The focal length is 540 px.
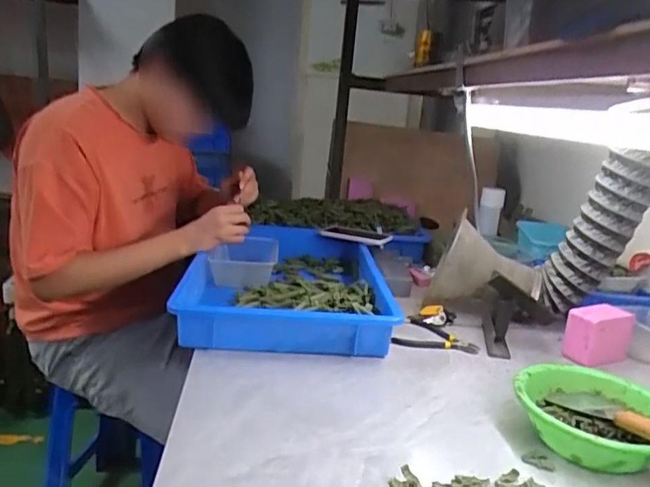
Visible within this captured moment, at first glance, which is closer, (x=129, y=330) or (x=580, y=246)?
(x=580, y=246)

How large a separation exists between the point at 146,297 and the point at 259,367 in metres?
0.42

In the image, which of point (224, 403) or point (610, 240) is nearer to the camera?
point (224, 403)

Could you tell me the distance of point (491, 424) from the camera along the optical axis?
2.409 ft

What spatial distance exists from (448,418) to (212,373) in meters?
0.35

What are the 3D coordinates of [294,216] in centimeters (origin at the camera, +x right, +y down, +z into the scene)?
(-8.5, -7.5, 152.5)

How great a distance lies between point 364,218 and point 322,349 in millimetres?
629

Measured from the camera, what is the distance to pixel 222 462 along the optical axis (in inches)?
23.96

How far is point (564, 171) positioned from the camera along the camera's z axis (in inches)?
59.51

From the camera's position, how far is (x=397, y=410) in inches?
29.27

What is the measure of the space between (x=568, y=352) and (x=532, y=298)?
0.383 feet

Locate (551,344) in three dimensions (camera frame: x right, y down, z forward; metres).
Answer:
(0.438, 0.196, 1.047)

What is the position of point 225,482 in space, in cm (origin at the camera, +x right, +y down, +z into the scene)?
(-10.6, 25.5, 58.0)

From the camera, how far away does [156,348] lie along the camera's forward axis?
117.6 centimetres

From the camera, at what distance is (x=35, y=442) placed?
179.9 centimetres

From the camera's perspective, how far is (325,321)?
2.827ft

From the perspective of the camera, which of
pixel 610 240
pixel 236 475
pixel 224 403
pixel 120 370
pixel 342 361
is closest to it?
pixel 236 475

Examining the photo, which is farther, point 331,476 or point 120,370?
point 120,370

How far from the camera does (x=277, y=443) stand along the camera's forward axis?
644 mm

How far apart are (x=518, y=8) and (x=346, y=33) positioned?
2.134 feet

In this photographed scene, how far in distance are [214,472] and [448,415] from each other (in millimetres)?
332

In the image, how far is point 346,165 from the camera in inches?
68.50

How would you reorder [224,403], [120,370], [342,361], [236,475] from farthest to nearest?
1. [120,370]
2. [342,361]
3. [224,403]
4. [236,475]
